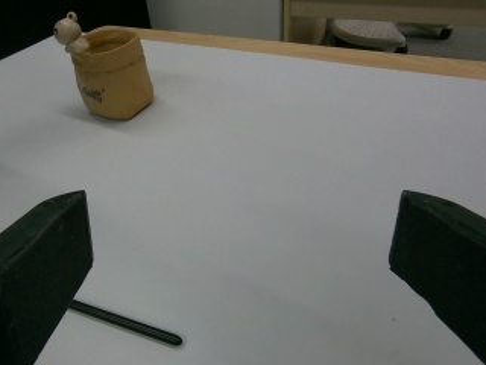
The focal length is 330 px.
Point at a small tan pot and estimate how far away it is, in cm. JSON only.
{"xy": [111, 72], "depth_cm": 33.0}
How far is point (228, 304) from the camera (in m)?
0.20
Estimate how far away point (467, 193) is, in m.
0.23
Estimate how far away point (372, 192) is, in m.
0.25
